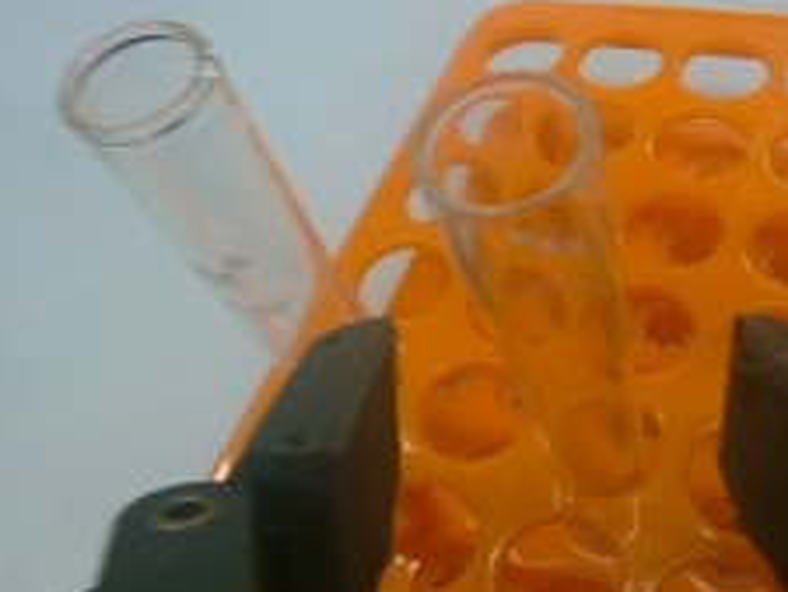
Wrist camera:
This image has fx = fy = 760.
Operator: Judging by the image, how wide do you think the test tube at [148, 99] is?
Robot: 1.4 cm
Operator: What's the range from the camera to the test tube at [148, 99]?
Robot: 7.3 cm
